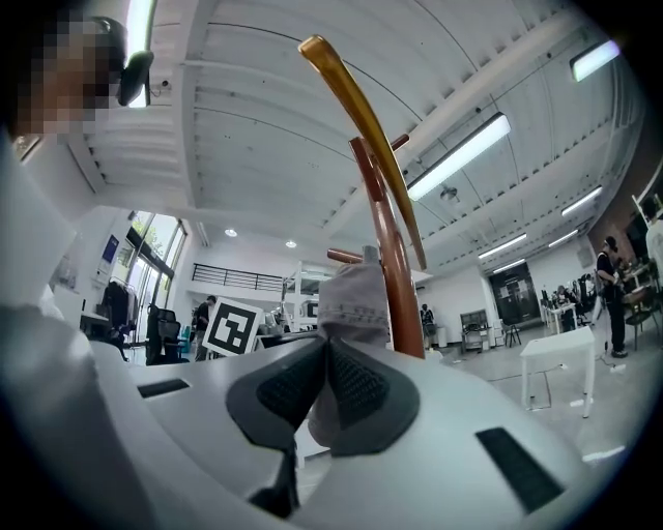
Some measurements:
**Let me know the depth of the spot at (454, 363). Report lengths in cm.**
311.1 centimetres

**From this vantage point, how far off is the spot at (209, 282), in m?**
6.351 metres

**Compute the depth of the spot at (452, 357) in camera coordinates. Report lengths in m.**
3.416 metres

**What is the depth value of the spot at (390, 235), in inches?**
7.5 inches

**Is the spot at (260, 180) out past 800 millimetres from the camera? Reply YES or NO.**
YES

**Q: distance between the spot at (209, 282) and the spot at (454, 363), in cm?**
974.7 centimetres

